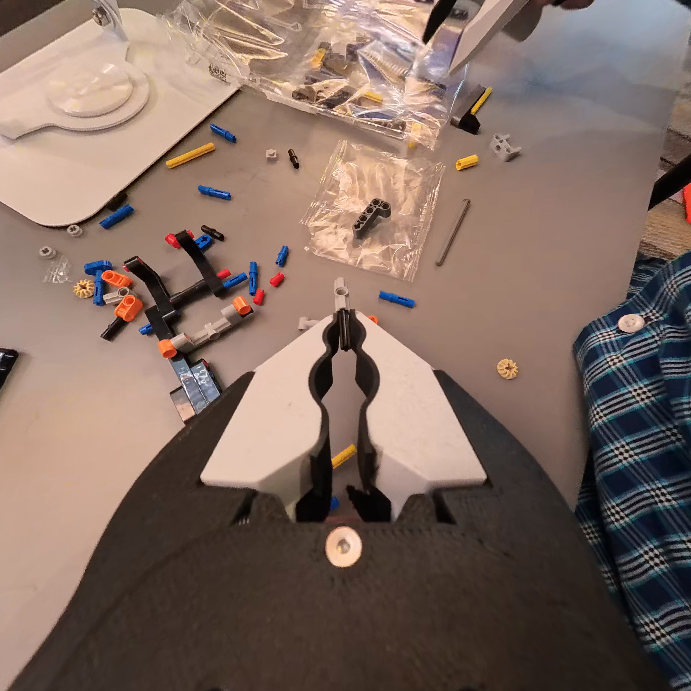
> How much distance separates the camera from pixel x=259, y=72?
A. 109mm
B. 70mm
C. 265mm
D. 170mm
C.
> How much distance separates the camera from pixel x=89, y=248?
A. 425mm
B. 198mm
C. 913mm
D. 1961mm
B.
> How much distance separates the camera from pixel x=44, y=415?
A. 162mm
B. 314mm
A.
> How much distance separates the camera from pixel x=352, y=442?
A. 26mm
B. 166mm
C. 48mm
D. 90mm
B.
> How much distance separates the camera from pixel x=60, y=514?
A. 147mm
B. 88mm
A.
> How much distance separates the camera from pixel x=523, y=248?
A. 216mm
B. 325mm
A.
